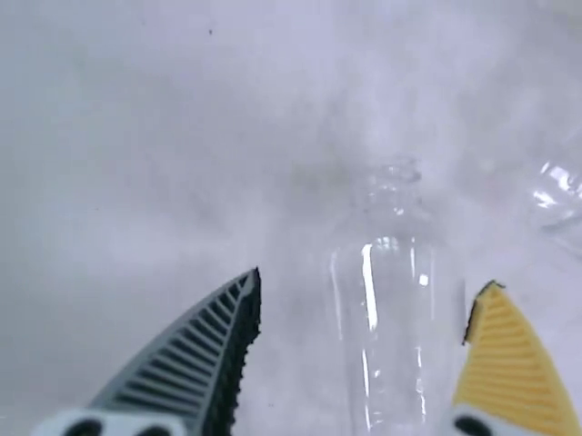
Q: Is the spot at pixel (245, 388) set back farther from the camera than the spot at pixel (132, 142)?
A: Yes.
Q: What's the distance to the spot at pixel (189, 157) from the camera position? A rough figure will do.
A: Judging by eye, the spot at pixel (189, 157) is 14 centimeters from the camera.
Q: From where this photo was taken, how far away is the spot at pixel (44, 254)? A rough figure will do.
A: The distance between the camera and the spot at pixel (44, 254) comes out to 15 centimeters.
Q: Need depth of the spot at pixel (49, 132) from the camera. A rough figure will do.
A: Judging by eye, the spot at pixel (49, 132) is 14 centimeters from the camera.
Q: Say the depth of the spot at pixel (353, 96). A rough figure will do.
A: Along the camera's viewing axis, the spot at pixel (353, 96) is 13 centimeters out.
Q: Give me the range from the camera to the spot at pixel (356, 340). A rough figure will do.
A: The camera sees the spot at pixel (356, 340) at a depth of 15 centimeters.
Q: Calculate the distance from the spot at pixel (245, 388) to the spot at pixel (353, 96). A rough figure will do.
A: The segment joining the spot at pixel (245, 388) and the spot at pixel (353, 96) has a length of 11 centimeters.
